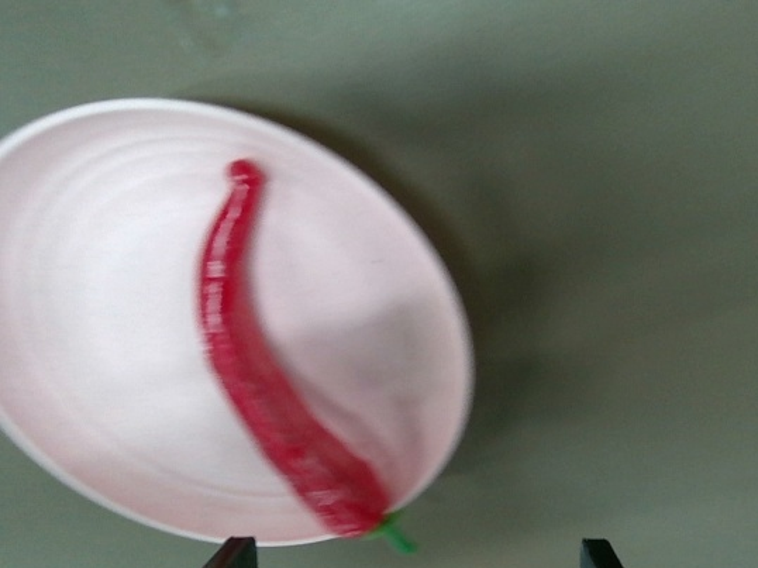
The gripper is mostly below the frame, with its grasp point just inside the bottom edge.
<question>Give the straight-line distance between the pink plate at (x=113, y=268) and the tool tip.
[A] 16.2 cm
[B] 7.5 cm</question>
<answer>A</answer>
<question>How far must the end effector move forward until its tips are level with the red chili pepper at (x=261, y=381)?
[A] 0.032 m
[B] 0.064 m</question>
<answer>B</answer>
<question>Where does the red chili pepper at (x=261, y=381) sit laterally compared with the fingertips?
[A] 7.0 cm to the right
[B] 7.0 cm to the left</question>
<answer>B</answer>
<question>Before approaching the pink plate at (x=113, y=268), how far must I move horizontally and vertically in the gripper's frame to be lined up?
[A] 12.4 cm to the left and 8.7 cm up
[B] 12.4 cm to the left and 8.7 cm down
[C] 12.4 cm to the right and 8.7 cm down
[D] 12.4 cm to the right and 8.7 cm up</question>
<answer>A</answer>
